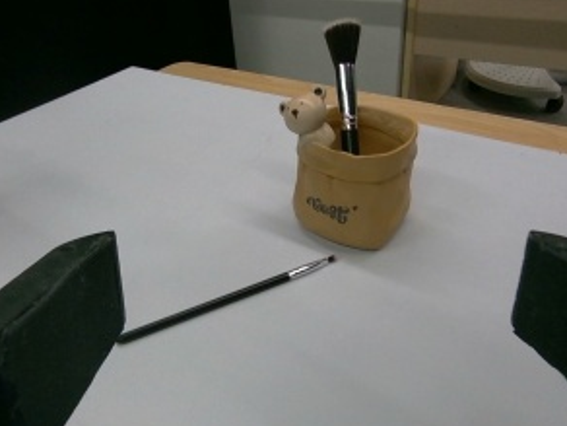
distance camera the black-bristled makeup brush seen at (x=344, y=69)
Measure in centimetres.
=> I'd say 29.2 centimetres.
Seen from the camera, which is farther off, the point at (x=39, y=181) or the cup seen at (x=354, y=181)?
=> The point at (x=39, y=181) is the farther one.
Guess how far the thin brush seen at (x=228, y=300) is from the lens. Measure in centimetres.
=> 26.8 centimetres from the camera.
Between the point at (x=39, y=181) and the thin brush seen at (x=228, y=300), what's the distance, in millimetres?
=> They're about 268 millimetres apart.
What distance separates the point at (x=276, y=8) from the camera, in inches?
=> The camera is 63.9 inches from the point at (x=276, y=8).
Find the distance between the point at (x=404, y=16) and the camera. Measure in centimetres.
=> The depth is 141.1 centimetres.
